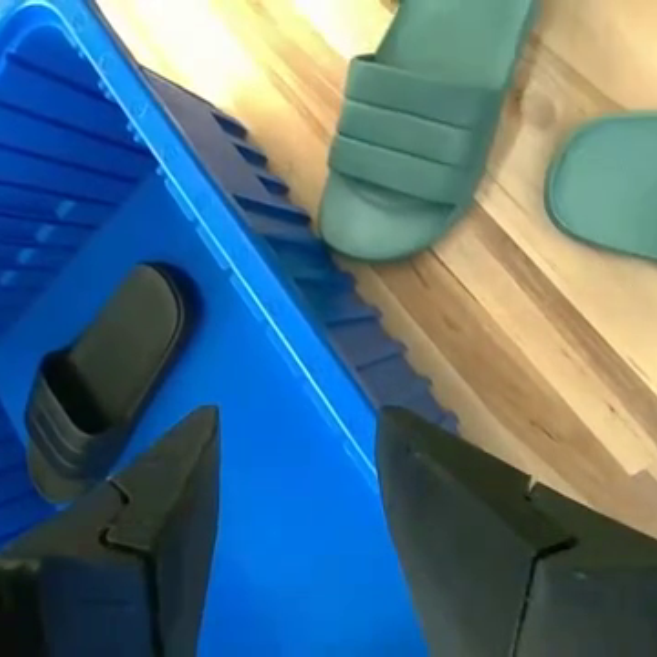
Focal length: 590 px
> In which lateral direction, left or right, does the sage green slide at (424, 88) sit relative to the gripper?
right
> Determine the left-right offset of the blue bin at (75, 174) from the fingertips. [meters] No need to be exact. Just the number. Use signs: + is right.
-0.16
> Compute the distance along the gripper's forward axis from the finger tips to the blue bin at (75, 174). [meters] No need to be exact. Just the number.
0.39
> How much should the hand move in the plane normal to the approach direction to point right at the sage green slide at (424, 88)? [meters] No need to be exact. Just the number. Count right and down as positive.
0.09, -0.07
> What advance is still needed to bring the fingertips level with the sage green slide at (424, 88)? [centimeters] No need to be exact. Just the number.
30
